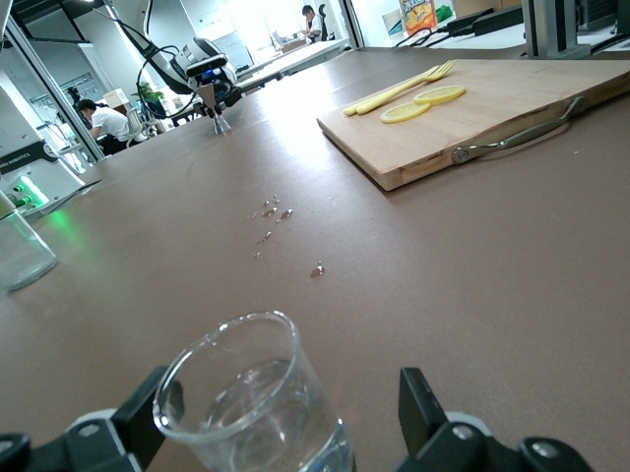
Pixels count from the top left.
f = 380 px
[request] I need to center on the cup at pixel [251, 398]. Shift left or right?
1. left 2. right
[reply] 1
